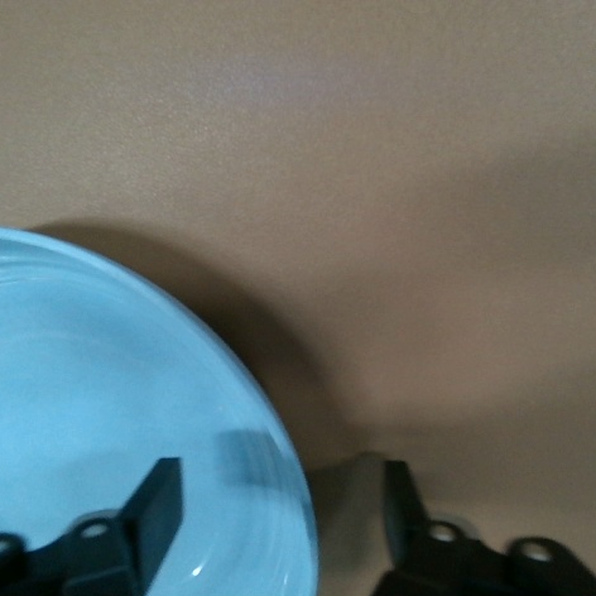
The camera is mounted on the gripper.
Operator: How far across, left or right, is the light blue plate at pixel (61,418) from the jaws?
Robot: I'd say 8.3 centimetres to the left.
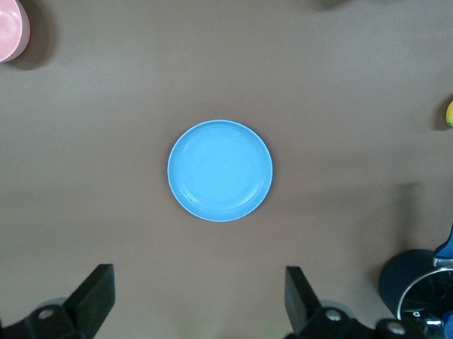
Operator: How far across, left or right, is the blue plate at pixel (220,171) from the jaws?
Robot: I'd say 1.3 centimetres to the right.
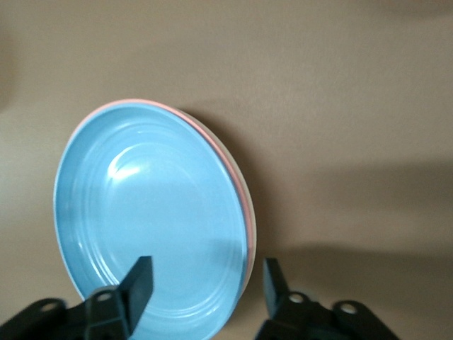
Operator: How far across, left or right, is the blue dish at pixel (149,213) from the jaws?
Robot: I'd say 6.1 centimetres to the left.
